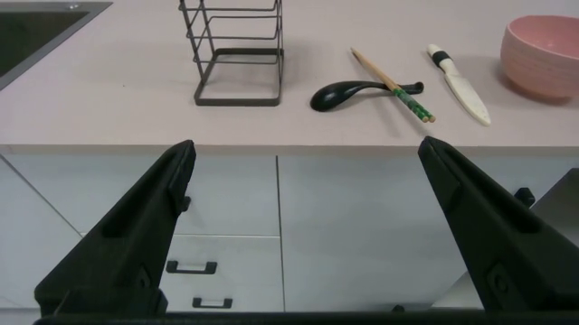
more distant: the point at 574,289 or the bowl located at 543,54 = the bowl located at 543,54
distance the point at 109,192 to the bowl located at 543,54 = 61 cm
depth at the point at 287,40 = 55 cm
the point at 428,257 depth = 57 cm
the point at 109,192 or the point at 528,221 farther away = the point at 109,192
